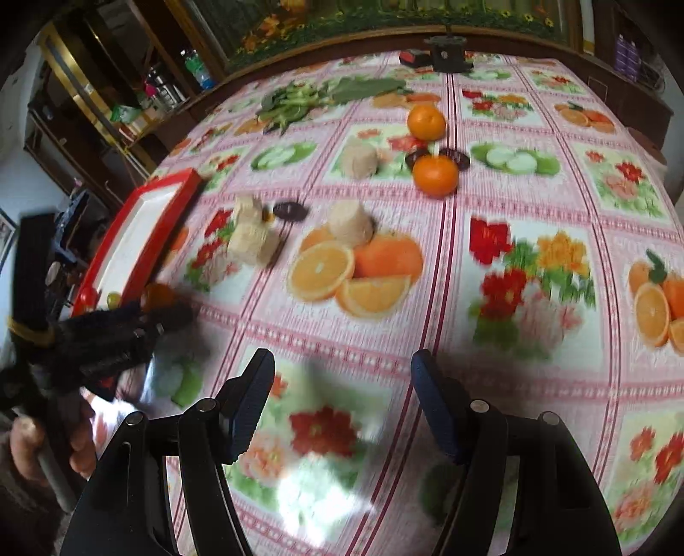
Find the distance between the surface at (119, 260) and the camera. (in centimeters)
30 centimeters

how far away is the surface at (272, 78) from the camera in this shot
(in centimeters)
48 centimeters

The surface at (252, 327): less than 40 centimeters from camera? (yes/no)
Yes

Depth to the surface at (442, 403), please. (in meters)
0.08 meters

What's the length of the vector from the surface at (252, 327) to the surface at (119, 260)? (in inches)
12 inches

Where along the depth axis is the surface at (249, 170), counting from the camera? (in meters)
0.27 meters

